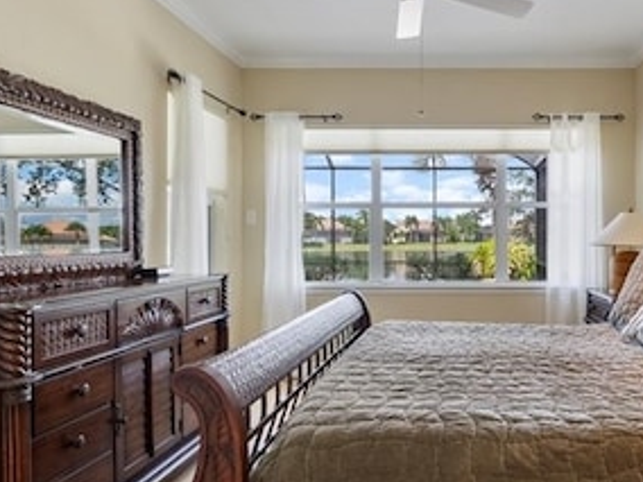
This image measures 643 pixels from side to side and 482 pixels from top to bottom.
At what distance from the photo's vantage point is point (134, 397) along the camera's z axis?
2913 mm

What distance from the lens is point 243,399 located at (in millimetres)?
1582

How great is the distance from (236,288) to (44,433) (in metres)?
2.89

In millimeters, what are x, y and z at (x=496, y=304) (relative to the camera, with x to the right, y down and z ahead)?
(1558, 550, 4777)

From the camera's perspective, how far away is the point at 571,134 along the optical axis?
176 inches

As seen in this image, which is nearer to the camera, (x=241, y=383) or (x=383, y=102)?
(x=241, y=383)

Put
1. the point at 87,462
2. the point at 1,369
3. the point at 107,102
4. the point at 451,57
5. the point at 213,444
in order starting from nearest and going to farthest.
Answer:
1. the point at 213,444
2. the point at 1,369
3. the point at 87,462
4. the point at 107,102
5. the point at 451,57

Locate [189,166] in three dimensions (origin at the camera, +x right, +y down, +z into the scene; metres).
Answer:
(-0.79, -0.49, 4.08)

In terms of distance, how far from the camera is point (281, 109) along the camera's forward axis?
5.19 meters

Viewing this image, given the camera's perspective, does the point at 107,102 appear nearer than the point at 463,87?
Yes

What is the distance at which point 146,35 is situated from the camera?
3.82 metres

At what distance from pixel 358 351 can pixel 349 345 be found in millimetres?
241

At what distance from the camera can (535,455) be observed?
1.36 meters

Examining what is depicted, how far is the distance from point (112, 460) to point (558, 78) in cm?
416

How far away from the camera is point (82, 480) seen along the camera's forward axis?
2.54 m

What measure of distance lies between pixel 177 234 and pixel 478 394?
2.72 meters

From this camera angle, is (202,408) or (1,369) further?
(1,369)

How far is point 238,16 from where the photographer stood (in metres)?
4.28

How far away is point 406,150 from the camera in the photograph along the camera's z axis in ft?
16.6

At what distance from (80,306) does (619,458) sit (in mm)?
2021

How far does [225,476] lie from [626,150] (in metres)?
4.28

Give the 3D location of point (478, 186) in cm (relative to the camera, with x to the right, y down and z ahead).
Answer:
(145, -49, 496)

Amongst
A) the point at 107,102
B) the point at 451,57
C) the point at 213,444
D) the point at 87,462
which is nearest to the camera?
the point at 213,444
